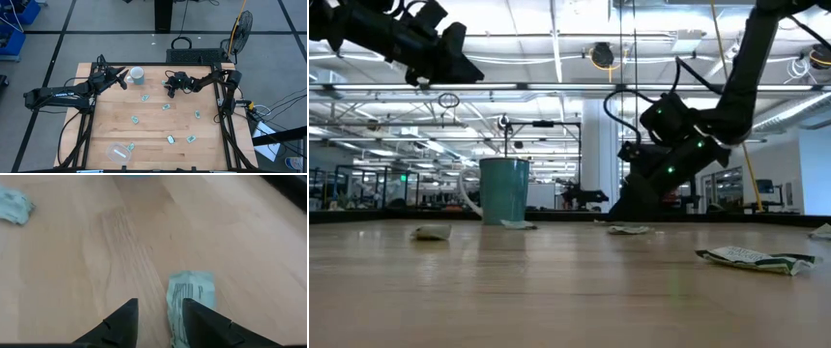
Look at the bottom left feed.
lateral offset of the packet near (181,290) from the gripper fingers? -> right: 16 mm
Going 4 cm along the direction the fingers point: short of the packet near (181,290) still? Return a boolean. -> false
